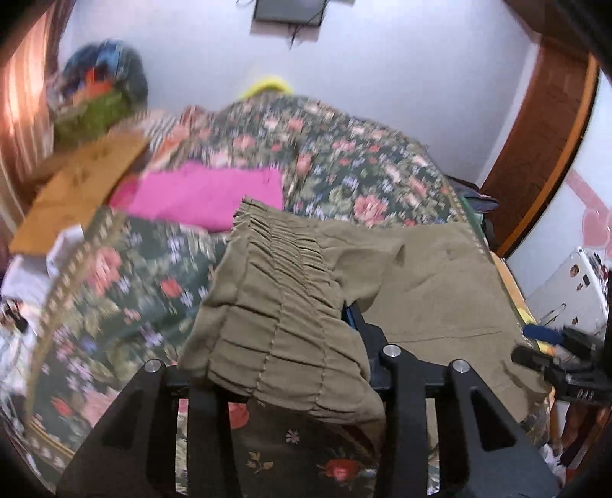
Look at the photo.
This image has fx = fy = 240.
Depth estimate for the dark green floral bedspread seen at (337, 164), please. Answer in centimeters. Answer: Roughly 42.1 cm
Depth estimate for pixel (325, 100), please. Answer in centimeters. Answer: Roughly 136.8 cm
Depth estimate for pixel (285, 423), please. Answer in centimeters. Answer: Roughly 12.4 cm
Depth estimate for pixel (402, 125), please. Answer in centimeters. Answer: Roughly 153.1 cm
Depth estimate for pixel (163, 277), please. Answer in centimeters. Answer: Roughly 21.7 cm
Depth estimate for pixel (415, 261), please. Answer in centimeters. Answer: Roughly 25.1 cm
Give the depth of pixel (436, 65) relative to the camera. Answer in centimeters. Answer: Roughly 113.0 cm
